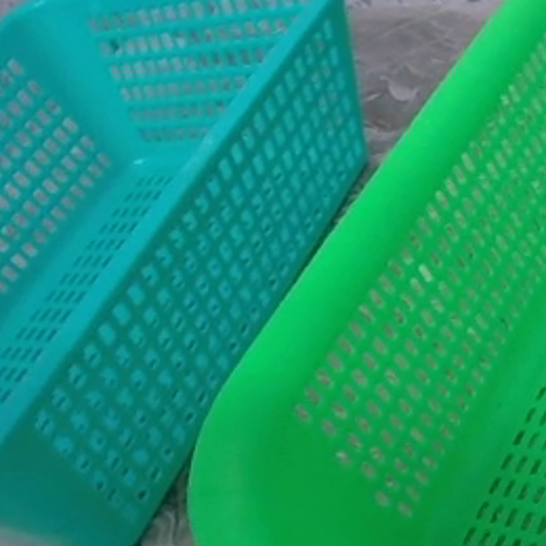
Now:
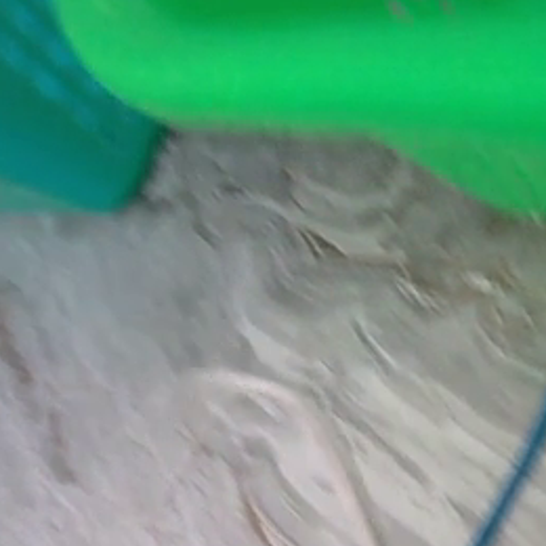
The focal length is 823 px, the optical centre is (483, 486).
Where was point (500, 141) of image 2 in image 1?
out of view
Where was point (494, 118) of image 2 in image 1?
out of view
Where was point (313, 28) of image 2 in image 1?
out of view
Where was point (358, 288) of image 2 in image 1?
out of view
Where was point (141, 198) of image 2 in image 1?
out of view
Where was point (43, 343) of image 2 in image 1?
out of view
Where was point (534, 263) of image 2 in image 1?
out of view
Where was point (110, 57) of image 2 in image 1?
out of view
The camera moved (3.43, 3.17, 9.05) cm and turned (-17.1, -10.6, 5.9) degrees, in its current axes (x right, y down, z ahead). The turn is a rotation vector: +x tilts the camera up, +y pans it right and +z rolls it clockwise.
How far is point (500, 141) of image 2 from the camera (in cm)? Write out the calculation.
Same point in image 1: out of view, so can't triangulate
Depth: about 9.1 cm
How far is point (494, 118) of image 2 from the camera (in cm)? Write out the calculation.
Same point in image 1: out of view, so can't triangulate
Depth: about 8.8 cm
